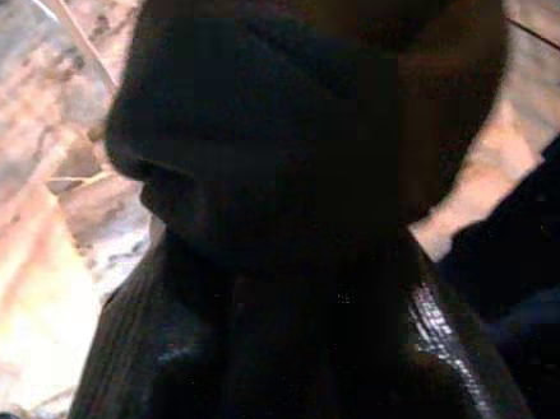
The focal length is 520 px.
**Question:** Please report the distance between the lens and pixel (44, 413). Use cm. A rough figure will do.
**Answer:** That's 69 cm.

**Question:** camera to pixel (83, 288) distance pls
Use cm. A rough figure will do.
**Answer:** 78 cm, roughly.

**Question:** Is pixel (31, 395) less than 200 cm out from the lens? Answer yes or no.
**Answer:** Yes

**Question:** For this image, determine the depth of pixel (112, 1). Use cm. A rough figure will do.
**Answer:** Around 103 cm.

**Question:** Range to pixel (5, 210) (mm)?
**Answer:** Roughly 814 mm.

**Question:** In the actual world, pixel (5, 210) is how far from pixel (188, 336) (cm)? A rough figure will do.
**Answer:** Straight line: 87 cm.

